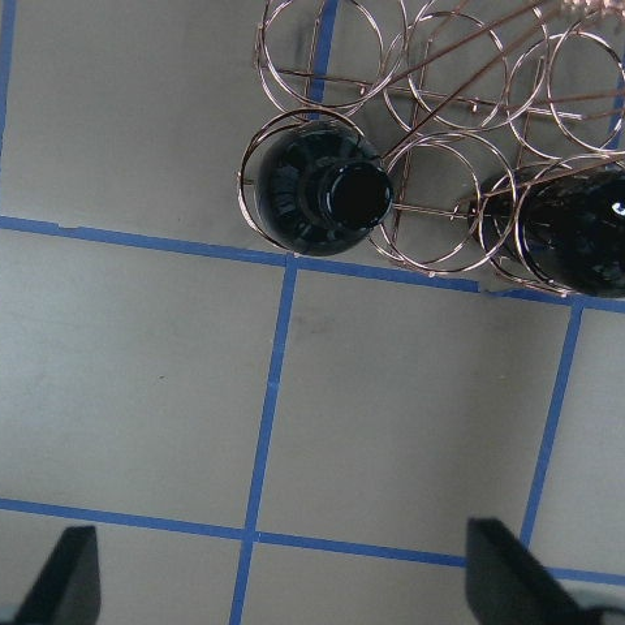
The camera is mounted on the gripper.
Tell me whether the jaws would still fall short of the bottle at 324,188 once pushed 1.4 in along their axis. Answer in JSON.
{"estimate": true}
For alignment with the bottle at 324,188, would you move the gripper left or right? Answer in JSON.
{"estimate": "right"}
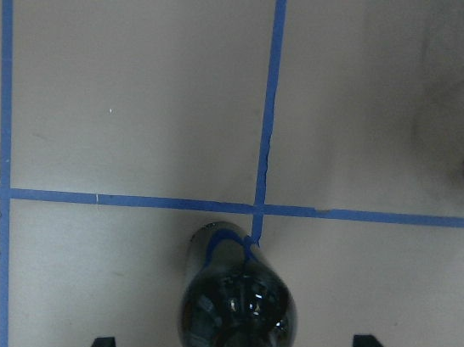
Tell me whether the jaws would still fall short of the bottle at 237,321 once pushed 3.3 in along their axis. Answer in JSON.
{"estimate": false}
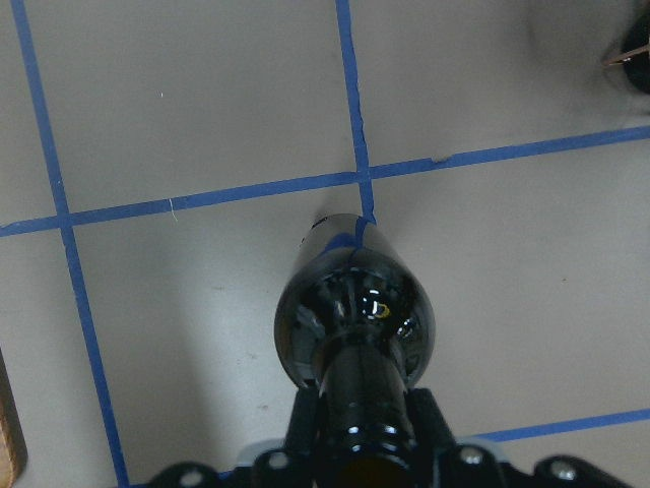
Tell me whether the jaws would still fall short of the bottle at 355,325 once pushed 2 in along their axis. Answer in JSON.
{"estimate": false}
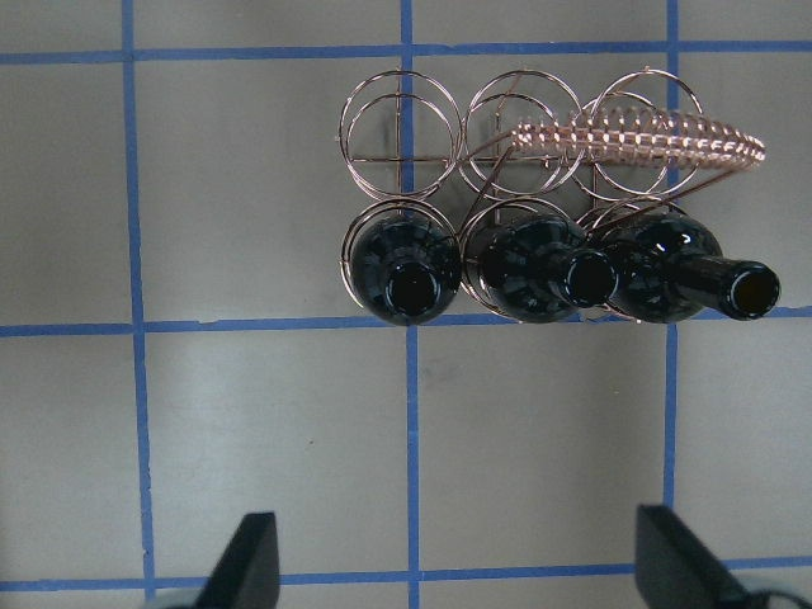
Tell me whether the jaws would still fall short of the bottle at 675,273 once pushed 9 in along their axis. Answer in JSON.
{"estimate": false}
